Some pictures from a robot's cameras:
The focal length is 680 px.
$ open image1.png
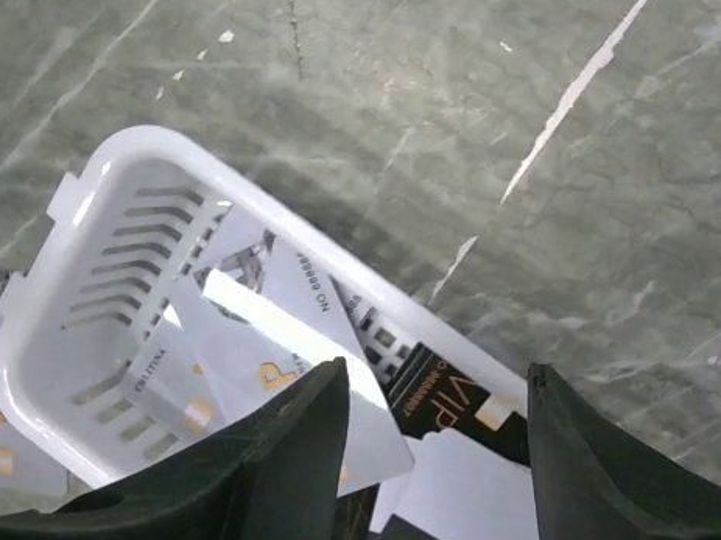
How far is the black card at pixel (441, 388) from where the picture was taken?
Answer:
209 mm.
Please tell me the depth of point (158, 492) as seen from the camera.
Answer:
Approximately 79 mm.
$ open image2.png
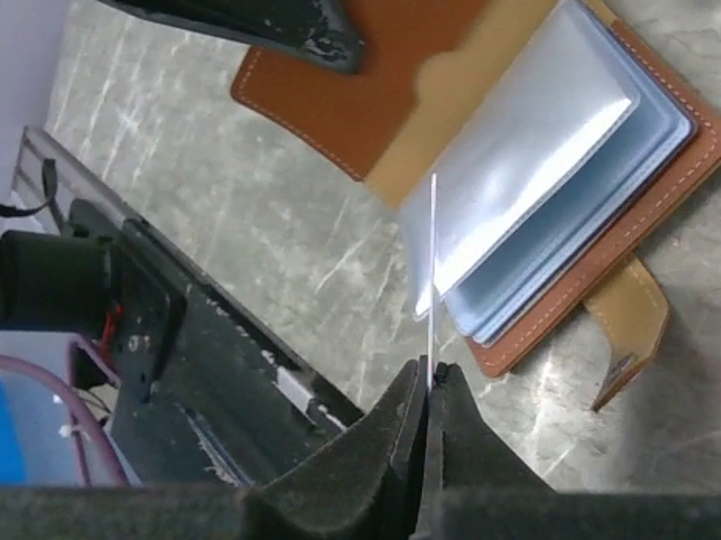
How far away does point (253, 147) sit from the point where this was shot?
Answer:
It's roughly 368 mm from the lens.
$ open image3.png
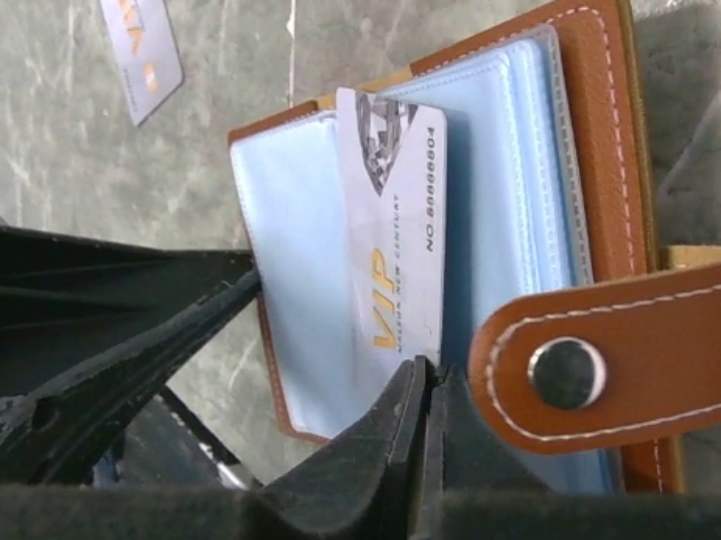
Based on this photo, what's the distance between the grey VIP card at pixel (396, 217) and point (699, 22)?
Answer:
They're about 69 mm apart.
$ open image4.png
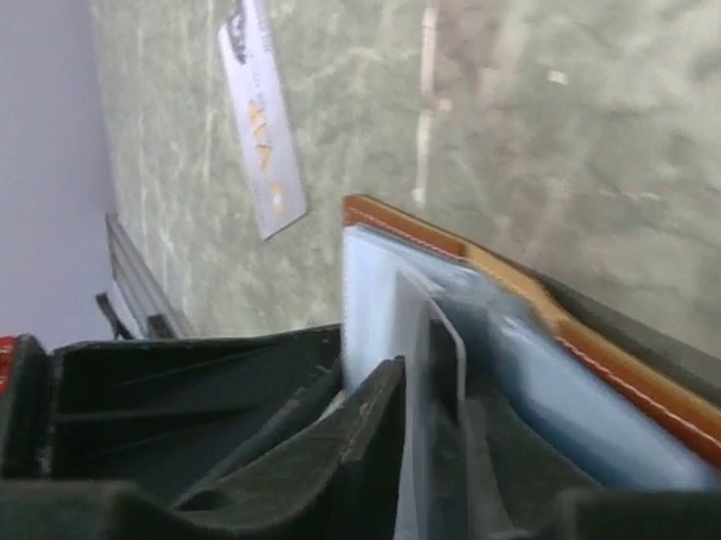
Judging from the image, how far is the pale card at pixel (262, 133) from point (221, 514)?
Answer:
My estimate is 206 mm.
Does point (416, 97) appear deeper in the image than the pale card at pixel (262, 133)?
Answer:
no
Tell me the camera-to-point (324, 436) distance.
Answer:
98 mm, roughly.
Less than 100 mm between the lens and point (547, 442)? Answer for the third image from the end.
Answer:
no
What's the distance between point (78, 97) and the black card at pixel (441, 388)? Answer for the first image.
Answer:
Just about 154 mm.
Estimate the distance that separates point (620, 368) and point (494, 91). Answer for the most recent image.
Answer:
Somewhere around 61 mm.
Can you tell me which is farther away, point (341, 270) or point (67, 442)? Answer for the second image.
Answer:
Point (67, 442) is farther.
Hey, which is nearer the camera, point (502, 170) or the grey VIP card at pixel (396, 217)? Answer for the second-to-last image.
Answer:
Point (502, 170) is closer to the camera.
